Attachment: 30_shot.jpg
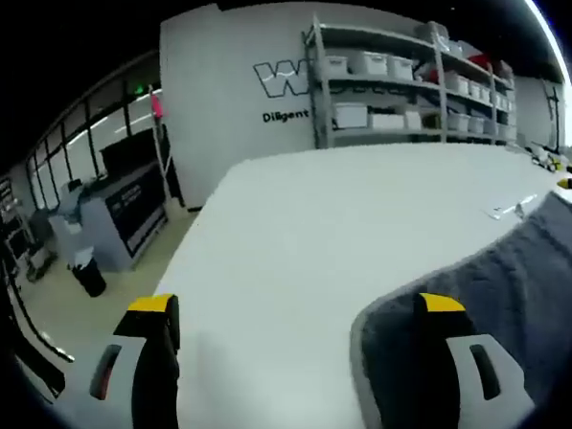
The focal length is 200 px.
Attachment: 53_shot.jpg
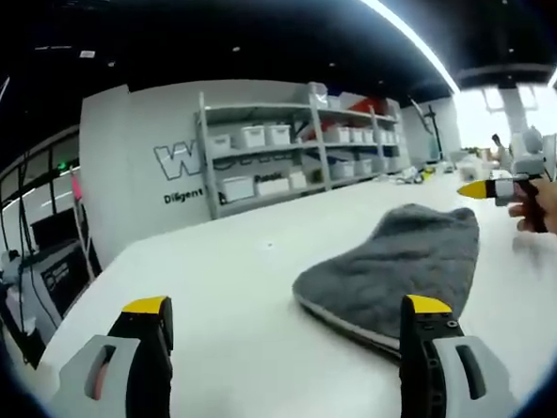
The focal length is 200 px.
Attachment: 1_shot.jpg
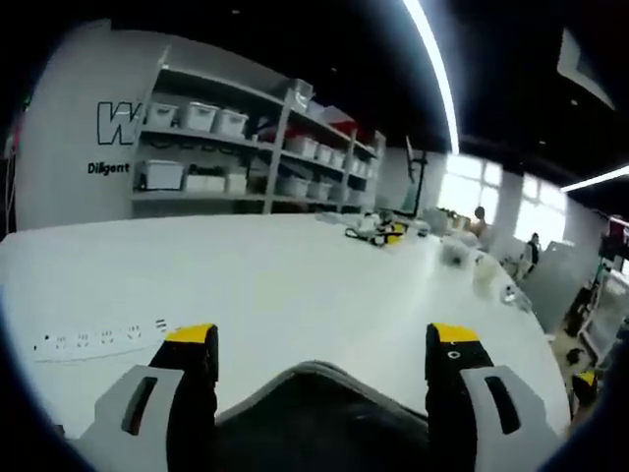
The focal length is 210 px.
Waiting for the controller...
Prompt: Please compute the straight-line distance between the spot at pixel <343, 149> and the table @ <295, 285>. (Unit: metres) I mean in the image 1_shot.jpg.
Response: 3.95

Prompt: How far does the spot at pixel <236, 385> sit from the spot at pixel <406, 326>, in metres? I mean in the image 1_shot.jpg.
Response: 0.27

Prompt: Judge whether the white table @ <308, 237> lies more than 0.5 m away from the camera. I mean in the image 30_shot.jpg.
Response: no

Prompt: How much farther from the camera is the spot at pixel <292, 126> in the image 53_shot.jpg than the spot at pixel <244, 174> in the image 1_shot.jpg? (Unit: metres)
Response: 0.79

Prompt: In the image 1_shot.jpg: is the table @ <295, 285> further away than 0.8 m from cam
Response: no

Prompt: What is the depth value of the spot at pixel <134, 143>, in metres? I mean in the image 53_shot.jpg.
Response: 1.97

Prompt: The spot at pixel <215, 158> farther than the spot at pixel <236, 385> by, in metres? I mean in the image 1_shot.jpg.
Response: 2.07

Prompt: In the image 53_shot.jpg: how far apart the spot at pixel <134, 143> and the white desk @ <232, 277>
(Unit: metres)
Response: 2.60

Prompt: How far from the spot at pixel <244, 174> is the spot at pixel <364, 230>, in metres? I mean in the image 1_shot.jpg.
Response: 1.92

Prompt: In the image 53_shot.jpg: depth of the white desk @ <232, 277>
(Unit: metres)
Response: 0.32

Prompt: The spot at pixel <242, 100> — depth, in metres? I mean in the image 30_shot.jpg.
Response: 1.98

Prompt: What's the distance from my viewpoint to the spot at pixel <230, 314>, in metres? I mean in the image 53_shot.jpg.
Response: 0.22

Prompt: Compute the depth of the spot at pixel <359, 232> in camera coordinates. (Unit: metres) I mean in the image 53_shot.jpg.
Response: 0.42

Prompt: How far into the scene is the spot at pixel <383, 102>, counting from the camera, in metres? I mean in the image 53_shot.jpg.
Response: 4.37

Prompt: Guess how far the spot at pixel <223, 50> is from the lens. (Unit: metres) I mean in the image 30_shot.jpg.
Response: 1.67

